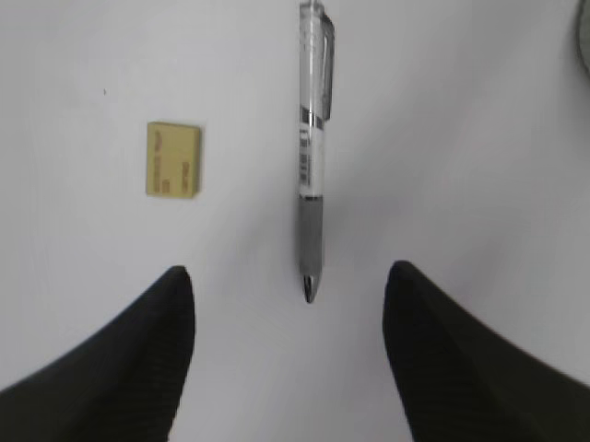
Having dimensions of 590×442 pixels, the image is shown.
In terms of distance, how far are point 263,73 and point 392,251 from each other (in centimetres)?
10.8

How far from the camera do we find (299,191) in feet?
0.715

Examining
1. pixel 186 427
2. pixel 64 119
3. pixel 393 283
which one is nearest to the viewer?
pixel 393 283

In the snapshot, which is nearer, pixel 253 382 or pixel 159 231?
pixel 159 231

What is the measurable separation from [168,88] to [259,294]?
4.28 inches

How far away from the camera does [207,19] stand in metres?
0.198

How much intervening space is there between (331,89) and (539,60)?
0.097 m

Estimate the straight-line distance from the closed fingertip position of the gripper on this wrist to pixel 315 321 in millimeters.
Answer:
122

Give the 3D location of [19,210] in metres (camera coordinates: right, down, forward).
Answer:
(-0.129, 0.003, 0.213)

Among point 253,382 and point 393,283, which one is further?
point 253,382

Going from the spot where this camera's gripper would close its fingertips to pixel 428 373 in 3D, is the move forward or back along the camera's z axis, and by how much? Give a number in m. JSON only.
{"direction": "back", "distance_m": 0.030}

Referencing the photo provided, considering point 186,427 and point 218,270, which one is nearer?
point 218,270

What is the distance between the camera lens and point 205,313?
0.232 m

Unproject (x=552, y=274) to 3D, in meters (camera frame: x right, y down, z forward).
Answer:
(0.134, 0.037, 0.239)

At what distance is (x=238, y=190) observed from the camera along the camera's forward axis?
217 mm

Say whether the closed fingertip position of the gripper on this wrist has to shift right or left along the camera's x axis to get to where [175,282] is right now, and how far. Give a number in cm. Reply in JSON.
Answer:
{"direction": "left", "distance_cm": 2.7}

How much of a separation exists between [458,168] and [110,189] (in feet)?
0.548

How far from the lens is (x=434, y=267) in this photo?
23.4 cm

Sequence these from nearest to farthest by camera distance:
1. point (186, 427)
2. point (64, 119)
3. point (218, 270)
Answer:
point (64, 119)
point (218, 270)
point (186, 427)

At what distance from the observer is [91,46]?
197 millimetres

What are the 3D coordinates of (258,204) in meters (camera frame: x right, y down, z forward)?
(-0.019, 0.000, 0.220)

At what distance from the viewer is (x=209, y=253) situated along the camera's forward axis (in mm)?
224

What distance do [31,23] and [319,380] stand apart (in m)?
0.219

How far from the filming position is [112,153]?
0.209 m

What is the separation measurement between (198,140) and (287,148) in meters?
0.041

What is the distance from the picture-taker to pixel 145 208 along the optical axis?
0.711 feet

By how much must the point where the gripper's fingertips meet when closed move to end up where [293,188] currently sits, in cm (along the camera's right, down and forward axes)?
(0.0, -3.3, 9.8)
